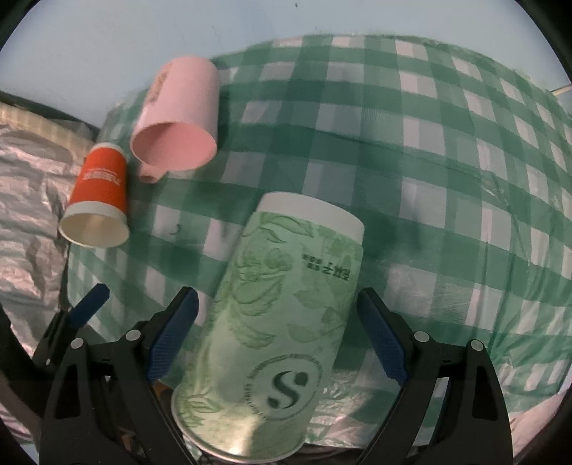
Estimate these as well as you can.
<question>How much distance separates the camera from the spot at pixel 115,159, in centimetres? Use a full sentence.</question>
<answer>Along the camera's viewing axis, the spot at pixel 115,159 is 19.6 cm out.</answer>
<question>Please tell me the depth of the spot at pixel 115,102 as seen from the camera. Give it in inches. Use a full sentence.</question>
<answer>The distance from the camera to the spot at pixel 115,102 is 11.5 in.</answer>
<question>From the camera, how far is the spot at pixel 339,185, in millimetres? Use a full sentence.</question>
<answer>Seen from the camera, the spot at pixel 339,185 lies at a depth of 147 mm.</answer>
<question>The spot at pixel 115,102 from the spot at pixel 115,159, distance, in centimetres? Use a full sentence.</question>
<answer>The 3D distance between the spot at pixel 115,102 and the spot at pixel 115,159 comes to 24.1 cm.</answer>
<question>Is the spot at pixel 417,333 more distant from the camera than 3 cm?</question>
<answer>yes</answer>
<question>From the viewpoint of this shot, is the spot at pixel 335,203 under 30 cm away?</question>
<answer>yes</answer>
